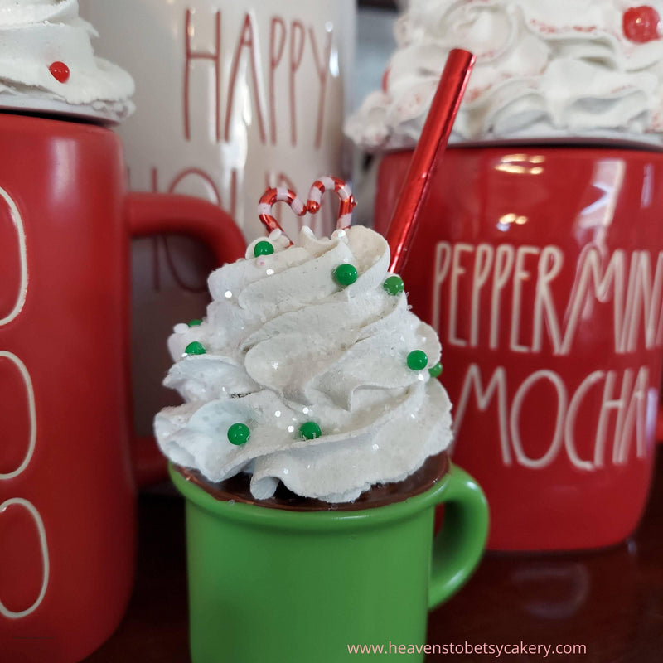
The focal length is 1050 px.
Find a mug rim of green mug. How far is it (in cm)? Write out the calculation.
Pixel: (310, 517)
Opposite edges: (176, 487), (439, 502)
Apparent span = sqrt((439 - 176)^2 + (502 - 487)^2) = 263 px
Physical span ≈ 5.3 cm
Distance = focal length * physical span / apparent span = 1050 * 5.3 / 263 = 21.2 cm
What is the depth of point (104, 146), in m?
0.239
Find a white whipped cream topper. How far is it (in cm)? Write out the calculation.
Pixel: (306, 370)
Opposite edges: (179, 464), (403, 292)
Apparent span = sqrt((403 - 179)^2 + (464 - 292)^2) = 282 px
Physical span ≈ 6.0 cm
Distance = focal length * physical span / apparent span = 1050 * 6.0 / 282 = 22.3 cm
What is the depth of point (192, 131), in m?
0.290
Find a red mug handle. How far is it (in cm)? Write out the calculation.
Pixel: (196, 227)
Opposite edges: (147, 483), (189, 197)
Apparent span = sqrt((189 - 147)^2 + (483 - 197)^2) = 289 px
Physical span ≈ 7.5 cm
Distance = focal length * physical span / apparent span = 1050 * 7.5 / 289 = 27.2 cm
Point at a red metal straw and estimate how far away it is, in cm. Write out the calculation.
Pixel: (428, 152)
Opposite edges: (390, 270), (463, 51)
Apparent span = sqrt((463 - 390)^2 + (270 - 51)^2) = 231 px
Physical span ≈ 5.6 cm
Distance = focal length * physical span / apparent span = 1050 * 5.6 / 231 = 25.5 cm
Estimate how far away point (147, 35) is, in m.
0.282
